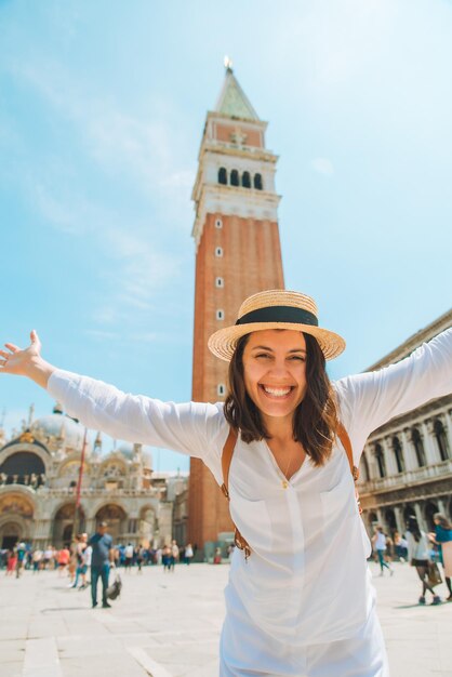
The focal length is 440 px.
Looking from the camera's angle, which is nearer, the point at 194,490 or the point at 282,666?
the point at 282,666

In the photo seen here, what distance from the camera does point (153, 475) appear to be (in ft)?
212

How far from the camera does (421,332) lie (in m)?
22.8

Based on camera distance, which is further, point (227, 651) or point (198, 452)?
point (198, 452)

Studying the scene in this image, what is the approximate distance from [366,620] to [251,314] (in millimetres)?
1160

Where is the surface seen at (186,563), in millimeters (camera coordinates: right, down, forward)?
(-2411, 13774, 27156)

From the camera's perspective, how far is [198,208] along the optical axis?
42.3 meters

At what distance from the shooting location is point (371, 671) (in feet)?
4.64

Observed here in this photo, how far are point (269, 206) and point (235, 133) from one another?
900 cm

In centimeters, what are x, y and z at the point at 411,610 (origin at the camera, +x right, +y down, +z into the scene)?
(268, 393, 642)

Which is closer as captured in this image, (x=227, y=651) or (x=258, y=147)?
(x=227, y=651)

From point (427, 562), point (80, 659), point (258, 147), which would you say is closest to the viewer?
point (80, 659)

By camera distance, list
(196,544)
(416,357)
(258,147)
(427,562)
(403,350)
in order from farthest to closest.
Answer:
1. (258,147)
2. (196,544)
3. (403,350)
4. (427,562)
5. (416,357)

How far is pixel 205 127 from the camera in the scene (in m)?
43.4

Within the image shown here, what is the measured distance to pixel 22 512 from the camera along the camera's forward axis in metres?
39.9

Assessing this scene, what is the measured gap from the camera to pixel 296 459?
166cm

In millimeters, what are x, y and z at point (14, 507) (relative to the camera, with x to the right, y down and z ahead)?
(-18934, 15157, 39812)

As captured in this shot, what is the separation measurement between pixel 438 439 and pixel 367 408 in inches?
911

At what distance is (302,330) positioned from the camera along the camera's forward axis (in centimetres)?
180

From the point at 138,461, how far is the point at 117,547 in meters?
13.8

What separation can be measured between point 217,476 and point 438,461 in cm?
2288

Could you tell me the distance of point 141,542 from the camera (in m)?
38.2

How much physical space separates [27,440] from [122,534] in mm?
15687
